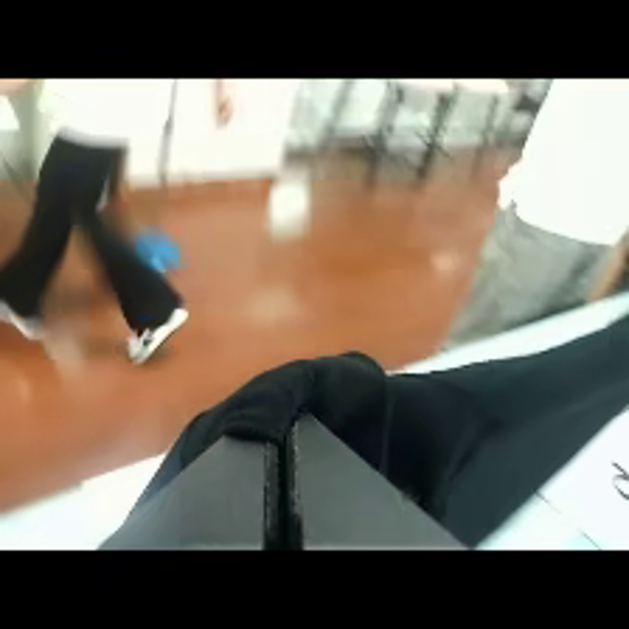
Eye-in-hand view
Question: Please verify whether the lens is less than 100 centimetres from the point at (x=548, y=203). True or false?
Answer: False

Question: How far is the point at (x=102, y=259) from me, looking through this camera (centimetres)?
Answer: 206.2 centimetres

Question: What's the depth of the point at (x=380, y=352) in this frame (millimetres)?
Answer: 2633 millimetres

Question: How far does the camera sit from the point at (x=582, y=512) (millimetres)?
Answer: 1017 millimetres

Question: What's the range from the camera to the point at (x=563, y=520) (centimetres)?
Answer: 99.4 centimetres

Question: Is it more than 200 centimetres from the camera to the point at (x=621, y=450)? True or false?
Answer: False

